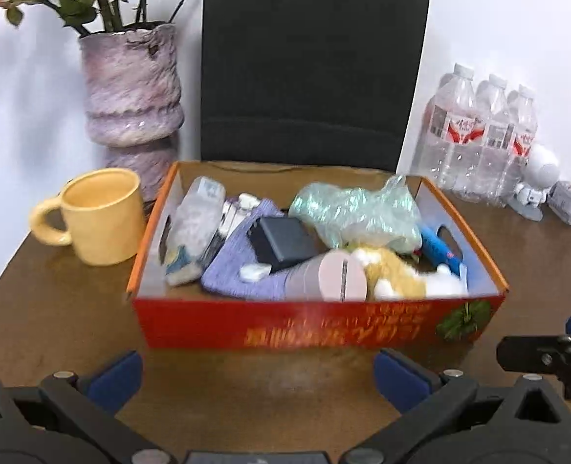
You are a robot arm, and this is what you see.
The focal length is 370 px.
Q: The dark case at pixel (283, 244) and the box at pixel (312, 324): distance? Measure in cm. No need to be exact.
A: 9 cm
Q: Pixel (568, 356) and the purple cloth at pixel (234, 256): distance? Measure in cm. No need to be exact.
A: 29 cm
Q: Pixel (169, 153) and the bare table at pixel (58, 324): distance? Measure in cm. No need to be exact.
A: 27 cm
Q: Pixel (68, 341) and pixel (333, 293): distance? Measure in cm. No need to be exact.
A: 24 cm
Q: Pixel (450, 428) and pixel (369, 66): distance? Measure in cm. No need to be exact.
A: 40 cm
